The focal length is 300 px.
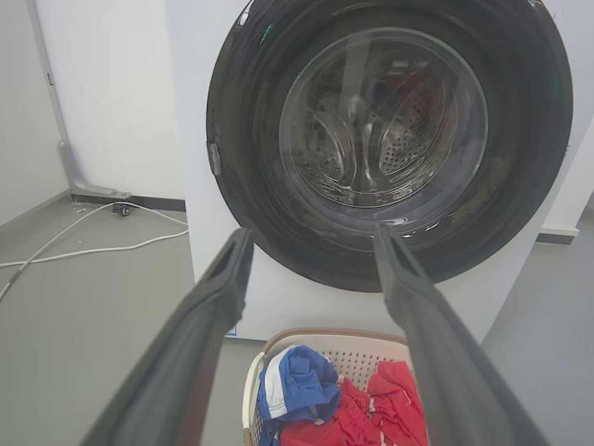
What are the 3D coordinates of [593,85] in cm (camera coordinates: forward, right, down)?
(36.3, 41.0, -19.1)

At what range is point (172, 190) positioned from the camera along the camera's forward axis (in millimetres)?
1208

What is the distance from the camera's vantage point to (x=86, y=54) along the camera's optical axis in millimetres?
990

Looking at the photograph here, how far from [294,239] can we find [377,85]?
0.269 m

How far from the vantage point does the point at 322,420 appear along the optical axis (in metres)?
0.498

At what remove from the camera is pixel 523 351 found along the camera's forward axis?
0.701m

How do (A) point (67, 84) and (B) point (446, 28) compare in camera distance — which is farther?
(A) point (67, 84)

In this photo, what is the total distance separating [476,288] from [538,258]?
0.737 meters

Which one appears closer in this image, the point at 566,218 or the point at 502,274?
the point at 502,274

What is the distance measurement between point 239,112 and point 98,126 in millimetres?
947

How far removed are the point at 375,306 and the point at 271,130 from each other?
39.0 centimetres

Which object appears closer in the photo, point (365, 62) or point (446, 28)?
point (446, 28)

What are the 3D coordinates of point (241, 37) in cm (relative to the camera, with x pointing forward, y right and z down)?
(36.9, -6.8, -22.6)

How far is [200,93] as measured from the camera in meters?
0.433

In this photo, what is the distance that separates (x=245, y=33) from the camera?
1.201ft

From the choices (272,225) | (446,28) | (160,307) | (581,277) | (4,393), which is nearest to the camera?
(446,28)

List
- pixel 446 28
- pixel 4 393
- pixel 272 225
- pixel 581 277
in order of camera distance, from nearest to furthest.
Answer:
pixel 446 28 < pixel 272 225 < pixel 4 393 < pixel 581 277

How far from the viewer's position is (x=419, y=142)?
0.477 m

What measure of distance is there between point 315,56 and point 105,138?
102.0 centimetres

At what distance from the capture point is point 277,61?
0.389 m

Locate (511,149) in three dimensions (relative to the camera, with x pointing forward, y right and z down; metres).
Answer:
(0.393, 0.300, -0.103)

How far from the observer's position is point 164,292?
85.9cm

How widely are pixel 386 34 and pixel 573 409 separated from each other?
0.818 meters
